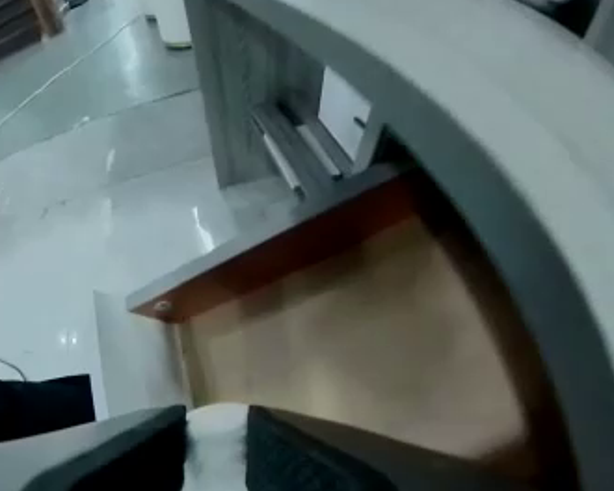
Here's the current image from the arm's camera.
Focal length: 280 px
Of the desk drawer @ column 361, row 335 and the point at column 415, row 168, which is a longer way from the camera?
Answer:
the desk drawer @ column 361, row 335
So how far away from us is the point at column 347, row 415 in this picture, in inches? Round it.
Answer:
around 6in
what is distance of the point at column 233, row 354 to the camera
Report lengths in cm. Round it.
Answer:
around 20cm
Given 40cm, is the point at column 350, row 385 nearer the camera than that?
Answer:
yep
